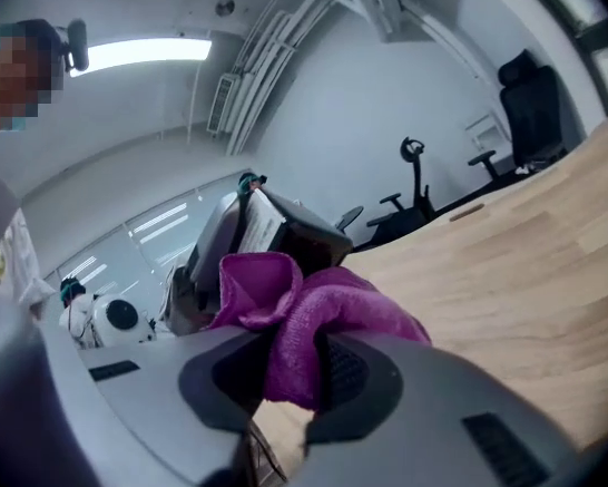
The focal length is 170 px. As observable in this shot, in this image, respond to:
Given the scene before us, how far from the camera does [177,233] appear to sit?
6.170 ft

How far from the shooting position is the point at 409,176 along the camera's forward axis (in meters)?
1.715

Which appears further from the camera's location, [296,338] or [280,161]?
[280,161]

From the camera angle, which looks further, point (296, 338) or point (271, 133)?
point (271, 133)

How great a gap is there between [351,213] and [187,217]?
2145 mm

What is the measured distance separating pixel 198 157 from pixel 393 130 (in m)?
2.794

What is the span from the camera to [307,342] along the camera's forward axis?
80 millimetres

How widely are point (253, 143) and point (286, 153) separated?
2.634ft

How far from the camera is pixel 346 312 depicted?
0.093 m

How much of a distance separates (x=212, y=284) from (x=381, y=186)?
88.66 inches

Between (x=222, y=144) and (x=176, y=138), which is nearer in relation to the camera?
(x=176, y=138)

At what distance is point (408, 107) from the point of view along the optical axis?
1310 millimetres

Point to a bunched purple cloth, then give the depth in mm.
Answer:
[306,307], 88 mm

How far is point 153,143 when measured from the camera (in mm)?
1793

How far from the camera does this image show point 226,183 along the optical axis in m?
2.437

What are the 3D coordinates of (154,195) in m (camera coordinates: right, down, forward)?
(-2.031, -0.633, 1.746)

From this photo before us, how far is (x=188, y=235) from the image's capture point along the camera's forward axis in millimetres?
1958

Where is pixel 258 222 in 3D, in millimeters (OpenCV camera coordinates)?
(-30, -14, 110)
